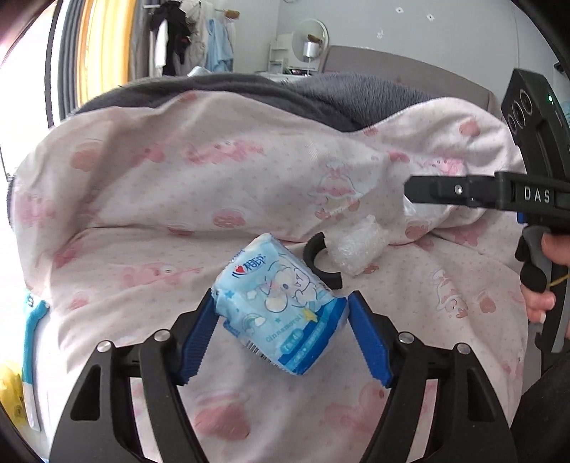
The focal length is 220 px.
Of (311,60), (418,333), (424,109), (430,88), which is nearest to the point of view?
(418,333)

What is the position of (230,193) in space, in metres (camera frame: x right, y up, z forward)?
(-0.047, 0.038, 0.190)

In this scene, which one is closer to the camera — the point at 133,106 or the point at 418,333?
the point at 418,333

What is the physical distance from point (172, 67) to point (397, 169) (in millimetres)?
1720

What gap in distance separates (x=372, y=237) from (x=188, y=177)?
178 millimetres

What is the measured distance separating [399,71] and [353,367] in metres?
1.996

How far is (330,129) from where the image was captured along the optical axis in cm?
26.9

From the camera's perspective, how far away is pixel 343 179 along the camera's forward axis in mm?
204

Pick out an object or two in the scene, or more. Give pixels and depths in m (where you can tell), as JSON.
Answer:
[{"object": "blue tissue pack", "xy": [281, 306], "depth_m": 0.099}, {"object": "pale pink quilt", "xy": [178, 185], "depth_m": 0.183}, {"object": "black C-shaped plastic ring", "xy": [321, 262]}]

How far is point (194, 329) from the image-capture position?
7.9 cm

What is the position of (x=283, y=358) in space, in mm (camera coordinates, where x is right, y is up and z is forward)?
(0, -54, 87)

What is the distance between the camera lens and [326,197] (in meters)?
0.205

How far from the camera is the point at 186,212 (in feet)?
0.620

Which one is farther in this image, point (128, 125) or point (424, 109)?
point (424, 109)

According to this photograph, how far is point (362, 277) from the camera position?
18.4cm

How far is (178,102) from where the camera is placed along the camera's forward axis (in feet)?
0.621

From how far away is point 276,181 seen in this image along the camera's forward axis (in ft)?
0.632

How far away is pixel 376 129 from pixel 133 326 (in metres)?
0.353
